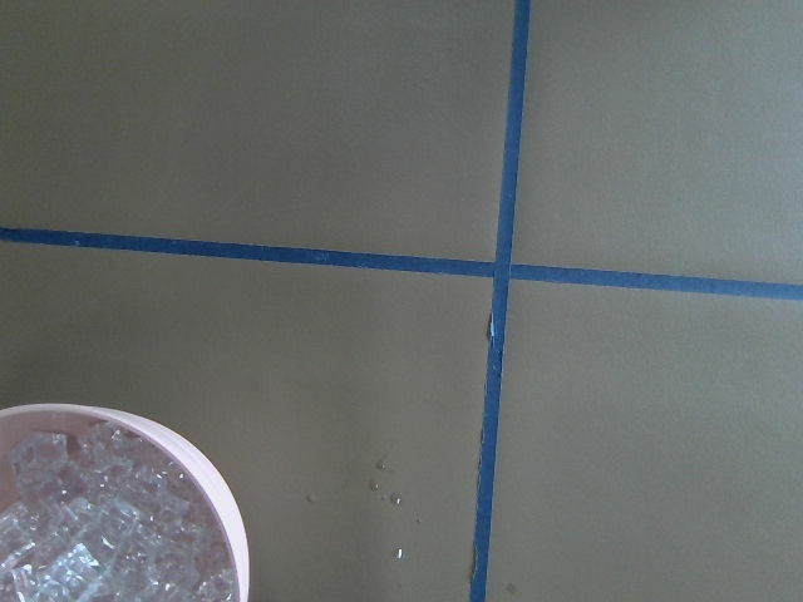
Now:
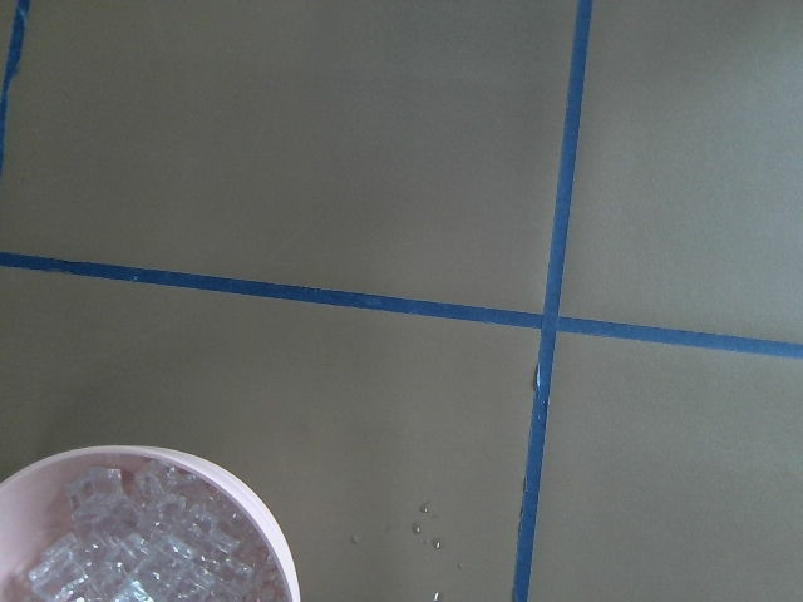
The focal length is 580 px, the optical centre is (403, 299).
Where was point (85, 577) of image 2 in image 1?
[32, 544]
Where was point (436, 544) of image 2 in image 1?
[394, 500]
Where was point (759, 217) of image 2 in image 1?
[713, 154]
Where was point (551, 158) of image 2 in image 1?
[498, 102]
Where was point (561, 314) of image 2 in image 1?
[513, 261]
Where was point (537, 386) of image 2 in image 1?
[491, 336]
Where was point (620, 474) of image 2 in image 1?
[578, 422]
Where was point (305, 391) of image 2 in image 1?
[255, 351]
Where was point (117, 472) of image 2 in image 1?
[62, 437]
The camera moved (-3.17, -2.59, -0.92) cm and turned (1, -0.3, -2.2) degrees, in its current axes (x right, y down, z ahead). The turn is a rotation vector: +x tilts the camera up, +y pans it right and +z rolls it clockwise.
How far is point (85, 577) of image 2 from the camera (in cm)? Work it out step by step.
Match in image 1: (32, 544)
Lens distortion: small
Without the rotation = (32, 544) rotated by (-1, 0.3, 2.2) degrees = (24, 541)
Parallax in x = 24 - 85 = -61 px
Pixels from centre = 24 - 403 = -379 px
Depth = (focal length · move right - pixels from centre · move ahead) / parallax = (580 · (-3.17) - (-379) · (-0.92)) / (-61) = (-1838.6 - 348.68) / (-61) = -2187.28 / (-61) = 35.9 cm
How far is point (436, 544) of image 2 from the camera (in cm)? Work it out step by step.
Match in image 1: (394, 500)
Lens distortion: small
Without the rotation = (394, 500) rotated by (-1, 0.3, 2.2) degrees = (389, 511)
Parallax in x = 389 - 436 = -47 px
Pixels from centre = 389 - 403 = -14 px
Depth = (focal length · move right - pixels from centre · move ahead) / parallax = (580 · (-3.17) - (-14) · (-0.92)) / (-47) = (-1838.6 - 12.88) / (-47) = -1851.48 / (-47) = 39.4 cm
